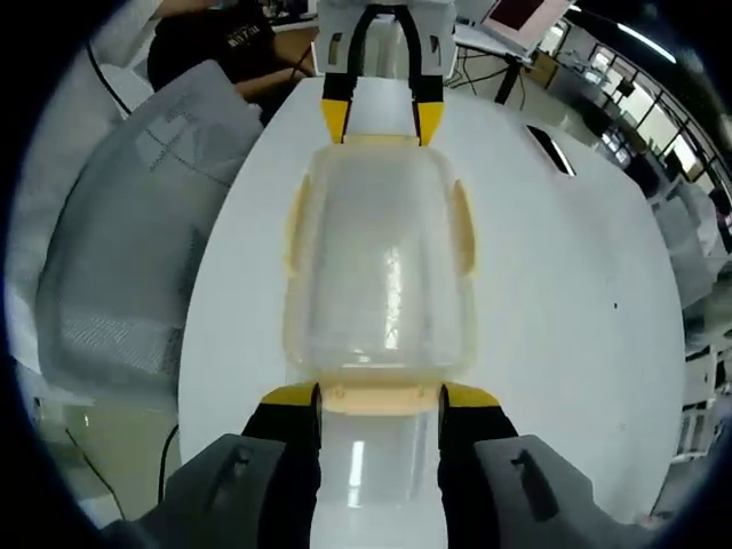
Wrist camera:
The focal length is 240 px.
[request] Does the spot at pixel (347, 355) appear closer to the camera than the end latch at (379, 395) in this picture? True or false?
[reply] False.
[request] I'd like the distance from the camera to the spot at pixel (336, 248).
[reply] About 7.6 in.
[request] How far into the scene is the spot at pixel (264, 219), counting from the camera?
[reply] About 9.8 in.
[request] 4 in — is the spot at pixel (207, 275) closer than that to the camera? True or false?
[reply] False.
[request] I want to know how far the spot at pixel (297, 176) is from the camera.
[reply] About 10.8 in.
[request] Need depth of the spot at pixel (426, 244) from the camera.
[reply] About 7.7 in.
